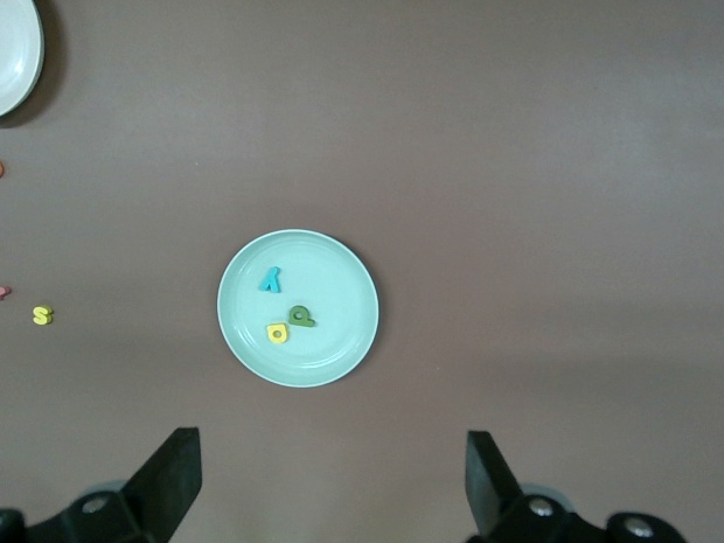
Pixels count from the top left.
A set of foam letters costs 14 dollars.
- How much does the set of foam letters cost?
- 14 dollars
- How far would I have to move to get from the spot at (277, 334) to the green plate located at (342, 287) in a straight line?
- 104 mm
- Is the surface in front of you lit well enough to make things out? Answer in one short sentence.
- Yes, the light is soft but bright enough to see things clearly.
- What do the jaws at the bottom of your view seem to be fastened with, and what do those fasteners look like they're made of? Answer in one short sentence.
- They seem to be fastened with screws or bolts that look like metal.
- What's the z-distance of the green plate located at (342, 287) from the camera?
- 563 mm
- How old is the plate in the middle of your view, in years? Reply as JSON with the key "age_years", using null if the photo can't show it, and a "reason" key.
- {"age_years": null, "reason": "The photo can't show how old the plate is."}
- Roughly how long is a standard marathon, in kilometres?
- About 42.2 kilometres
